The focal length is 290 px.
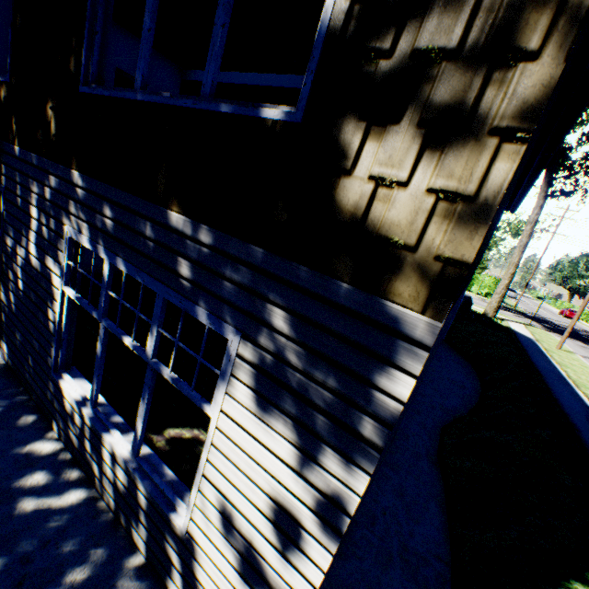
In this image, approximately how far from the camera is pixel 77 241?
11.8 feet

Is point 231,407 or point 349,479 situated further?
point 231,407

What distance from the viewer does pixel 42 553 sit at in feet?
9.45

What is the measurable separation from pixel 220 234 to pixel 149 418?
4025mm

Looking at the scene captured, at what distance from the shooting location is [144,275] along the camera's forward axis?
107 inches

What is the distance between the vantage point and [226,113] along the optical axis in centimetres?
210

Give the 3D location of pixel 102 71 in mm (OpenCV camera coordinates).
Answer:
(-2076, -2414, 3186)

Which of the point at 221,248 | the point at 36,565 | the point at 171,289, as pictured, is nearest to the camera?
the point at 221,248

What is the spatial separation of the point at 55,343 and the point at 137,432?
187cm

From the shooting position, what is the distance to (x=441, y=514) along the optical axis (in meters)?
4.75

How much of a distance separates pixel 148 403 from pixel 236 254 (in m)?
1.93

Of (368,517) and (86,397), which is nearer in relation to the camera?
(86,397)

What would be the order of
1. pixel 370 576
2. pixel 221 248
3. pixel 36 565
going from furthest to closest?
pixel 370 576 → pixel 36 565 → pixel 221 248

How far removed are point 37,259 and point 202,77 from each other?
26.6ft

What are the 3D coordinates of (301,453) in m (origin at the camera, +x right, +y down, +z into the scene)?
(0.05, 1.05, 1.96)

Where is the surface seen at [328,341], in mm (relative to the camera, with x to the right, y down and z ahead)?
(205, 289, 1799)

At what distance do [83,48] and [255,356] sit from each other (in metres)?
3.66

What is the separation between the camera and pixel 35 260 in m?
4.06

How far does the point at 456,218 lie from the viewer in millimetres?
1402

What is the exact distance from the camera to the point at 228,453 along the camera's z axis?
2318 mm

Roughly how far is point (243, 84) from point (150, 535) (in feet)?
32.7

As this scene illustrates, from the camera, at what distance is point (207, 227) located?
2.27 meters

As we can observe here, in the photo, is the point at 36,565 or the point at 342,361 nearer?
the point at 342,361
